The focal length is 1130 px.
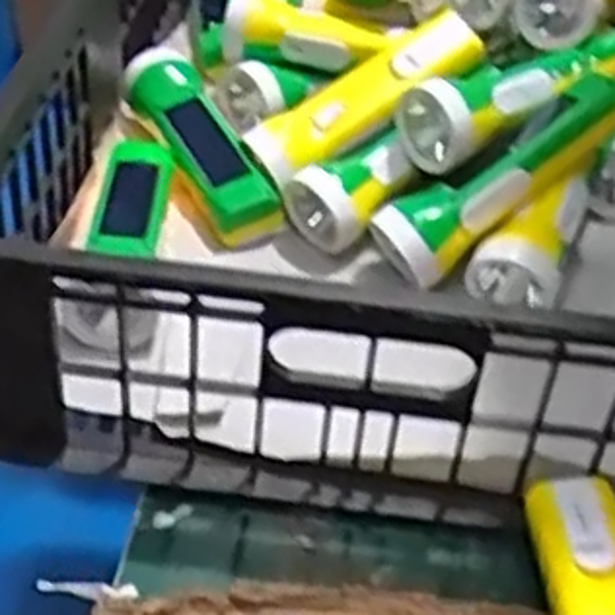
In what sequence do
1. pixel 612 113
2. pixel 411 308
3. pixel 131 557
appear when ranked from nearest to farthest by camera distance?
pixel 411 308
pixel 131 557
pixel 612 113

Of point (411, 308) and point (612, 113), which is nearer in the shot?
point (411, 308)

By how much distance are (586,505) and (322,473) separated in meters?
0.126

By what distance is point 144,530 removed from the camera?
53.2 centimetres

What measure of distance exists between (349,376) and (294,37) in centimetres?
33.3

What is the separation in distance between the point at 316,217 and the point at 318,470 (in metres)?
0.176

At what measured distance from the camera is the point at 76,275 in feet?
1.590

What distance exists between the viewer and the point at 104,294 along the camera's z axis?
0.488 meters

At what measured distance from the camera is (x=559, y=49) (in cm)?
70.8

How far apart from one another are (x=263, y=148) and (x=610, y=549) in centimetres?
33.0

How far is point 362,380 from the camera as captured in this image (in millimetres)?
506

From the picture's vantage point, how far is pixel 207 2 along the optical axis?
86.9cm

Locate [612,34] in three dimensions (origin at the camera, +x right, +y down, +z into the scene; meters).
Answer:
(0.192, -0.172, 0.713)

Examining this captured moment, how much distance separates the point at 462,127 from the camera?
64.4 centimetres

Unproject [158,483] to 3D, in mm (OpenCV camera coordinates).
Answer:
(-72, 85, 544)

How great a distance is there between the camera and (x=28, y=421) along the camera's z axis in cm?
52.1

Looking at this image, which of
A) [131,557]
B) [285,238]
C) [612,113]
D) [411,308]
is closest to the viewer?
[411,308]

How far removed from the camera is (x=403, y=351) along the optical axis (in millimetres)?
491

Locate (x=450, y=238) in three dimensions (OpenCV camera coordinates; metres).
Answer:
(0.083, -0.040, 0.652)

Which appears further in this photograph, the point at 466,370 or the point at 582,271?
the point at 582,271

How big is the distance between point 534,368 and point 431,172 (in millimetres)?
212

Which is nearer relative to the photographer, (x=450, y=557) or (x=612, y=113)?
(x=450, y=557)

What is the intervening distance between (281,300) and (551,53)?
0.327 m
